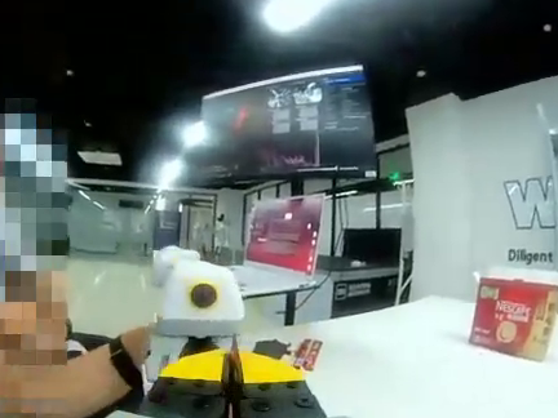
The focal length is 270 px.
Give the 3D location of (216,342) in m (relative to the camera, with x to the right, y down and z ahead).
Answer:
(-0.051, 0.115, 0.211)

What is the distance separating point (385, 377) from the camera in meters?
0.406

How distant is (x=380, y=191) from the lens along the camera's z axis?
400.2 centimetres

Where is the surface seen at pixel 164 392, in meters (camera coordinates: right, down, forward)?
(-0.033, 0.056, 0.064)

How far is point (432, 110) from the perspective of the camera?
2.605 meters

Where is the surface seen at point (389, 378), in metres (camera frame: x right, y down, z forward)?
(0.215, 0.298, 0.398)

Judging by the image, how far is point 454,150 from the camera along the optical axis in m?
2.388

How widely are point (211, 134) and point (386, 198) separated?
3473 millimetres

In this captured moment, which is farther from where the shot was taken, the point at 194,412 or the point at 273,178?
the point at 273,178

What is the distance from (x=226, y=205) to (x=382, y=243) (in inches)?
121.55

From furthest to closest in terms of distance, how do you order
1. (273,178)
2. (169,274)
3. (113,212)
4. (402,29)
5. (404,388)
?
1. (113,212)
2. (402,29)
3. (273,178)
4. (404,388)
5. (169,274)

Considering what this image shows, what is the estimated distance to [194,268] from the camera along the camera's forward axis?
0.210m

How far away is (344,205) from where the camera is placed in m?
4.664

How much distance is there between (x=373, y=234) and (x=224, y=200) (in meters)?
2.938

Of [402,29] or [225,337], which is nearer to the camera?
[225,337]

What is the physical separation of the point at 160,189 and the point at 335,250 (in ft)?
10.772

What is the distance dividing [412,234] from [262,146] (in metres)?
2.333

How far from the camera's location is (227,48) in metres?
2.143

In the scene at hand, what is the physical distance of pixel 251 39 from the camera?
203.9 cm

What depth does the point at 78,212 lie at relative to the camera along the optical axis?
376.7 centimetres

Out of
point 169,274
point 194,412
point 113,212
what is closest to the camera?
point 194,412

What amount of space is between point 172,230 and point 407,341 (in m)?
4.611
